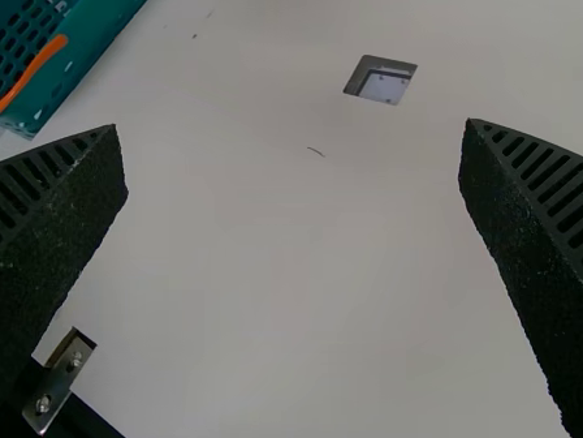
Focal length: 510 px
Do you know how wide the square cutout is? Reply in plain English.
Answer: My estimate is 5.8 cm.
